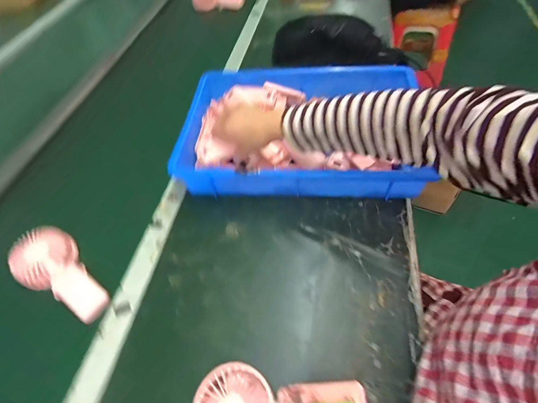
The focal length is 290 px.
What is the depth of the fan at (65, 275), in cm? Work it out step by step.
Endpoints: (14, 243), (109, 301)
Physical span ≈ 17.9 cm
Span in the image = √((109 - 14)² + (301 - 243)²) = 111 px
Depth = focal length × physical span / span in the image = 290 × 17.9 / 111 = 46.8 cm
